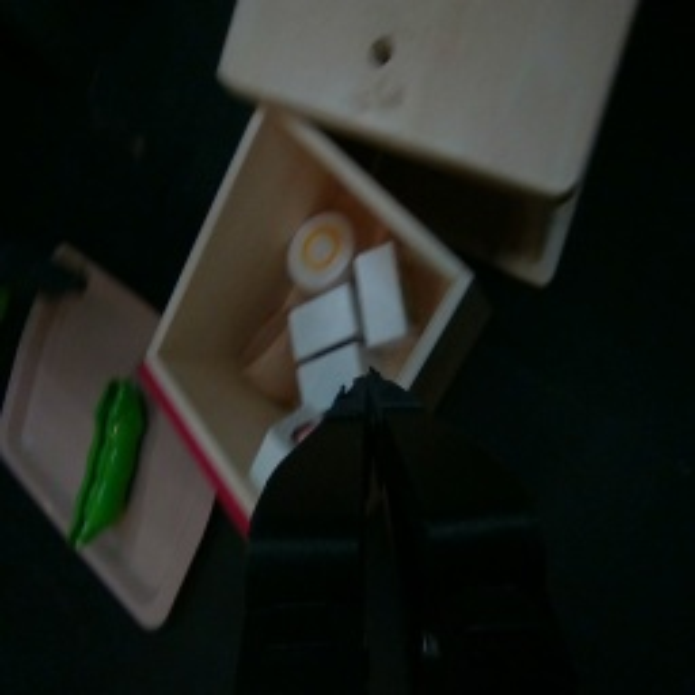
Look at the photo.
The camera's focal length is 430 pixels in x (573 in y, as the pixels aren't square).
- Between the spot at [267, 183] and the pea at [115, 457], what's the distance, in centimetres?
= 19
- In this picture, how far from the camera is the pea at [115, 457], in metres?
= 0.30
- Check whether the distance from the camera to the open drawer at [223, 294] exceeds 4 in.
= yes
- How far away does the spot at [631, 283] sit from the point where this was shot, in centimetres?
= 21
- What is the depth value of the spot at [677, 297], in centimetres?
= 20
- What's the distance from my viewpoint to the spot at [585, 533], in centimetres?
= 21
